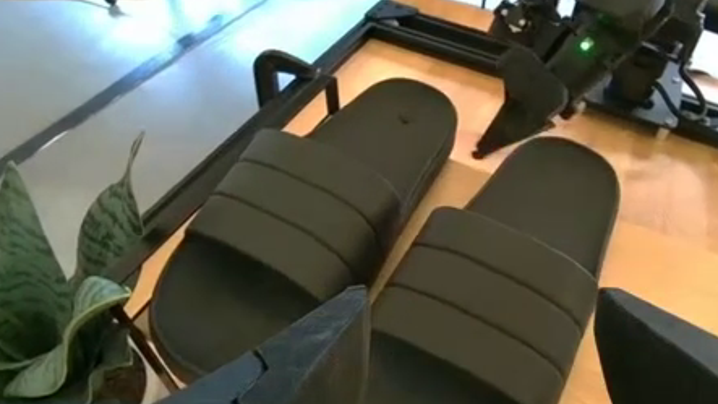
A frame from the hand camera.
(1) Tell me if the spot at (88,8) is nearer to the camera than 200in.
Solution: yes
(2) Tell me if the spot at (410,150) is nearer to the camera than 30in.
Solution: yes
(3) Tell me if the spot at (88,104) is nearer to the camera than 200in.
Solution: yes
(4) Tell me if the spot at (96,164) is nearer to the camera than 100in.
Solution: yes
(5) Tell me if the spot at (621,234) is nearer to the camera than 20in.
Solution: yes
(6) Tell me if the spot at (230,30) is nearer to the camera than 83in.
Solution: no
